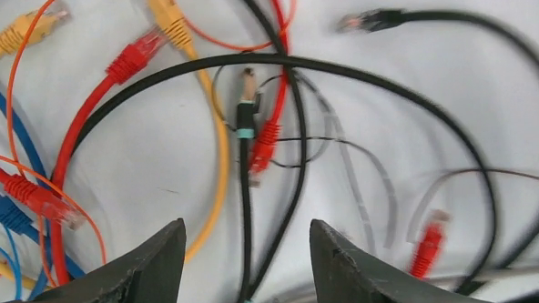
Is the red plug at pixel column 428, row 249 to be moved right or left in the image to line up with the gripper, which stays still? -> left
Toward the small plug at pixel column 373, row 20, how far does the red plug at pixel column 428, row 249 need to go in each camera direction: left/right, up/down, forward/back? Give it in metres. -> left: 0.034; up: 0.138; back: 0.002
